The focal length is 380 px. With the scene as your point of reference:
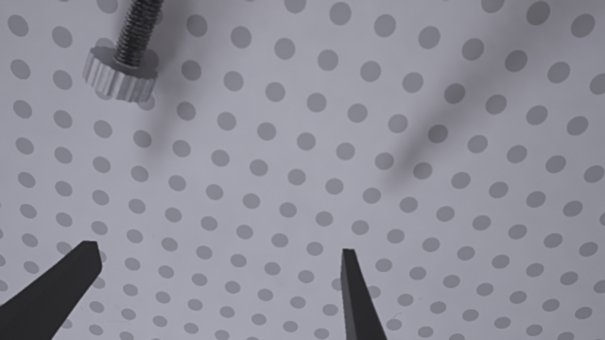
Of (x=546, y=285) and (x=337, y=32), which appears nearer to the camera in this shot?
(x=337, y=32)

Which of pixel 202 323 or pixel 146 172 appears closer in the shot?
pixel 146 172

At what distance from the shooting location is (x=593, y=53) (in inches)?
4.49

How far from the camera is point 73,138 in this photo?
0.441 feet

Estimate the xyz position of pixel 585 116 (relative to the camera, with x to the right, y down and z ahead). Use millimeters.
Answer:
(90, -17, 122)

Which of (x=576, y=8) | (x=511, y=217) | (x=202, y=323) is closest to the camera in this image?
(x=576, y=8)

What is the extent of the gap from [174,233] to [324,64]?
0.086 meters

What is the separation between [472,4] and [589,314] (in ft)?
0.429

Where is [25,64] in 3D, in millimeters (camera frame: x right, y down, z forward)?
(-90, -34, 125)

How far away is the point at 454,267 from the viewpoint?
0.483ft

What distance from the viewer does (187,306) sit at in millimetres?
162

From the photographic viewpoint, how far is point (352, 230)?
0.470 feet

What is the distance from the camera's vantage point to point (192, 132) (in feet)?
0.430

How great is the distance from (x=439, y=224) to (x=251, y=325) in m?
0.089

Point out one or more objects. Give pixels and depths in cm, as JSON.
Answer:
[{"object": "bolt", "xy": [126, 63], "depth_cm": 11.1}]

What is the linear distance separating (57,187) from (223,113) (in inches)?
2.81

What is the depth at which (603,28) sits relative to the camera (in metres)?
0.111

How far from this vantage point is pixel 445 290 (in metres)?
0.152
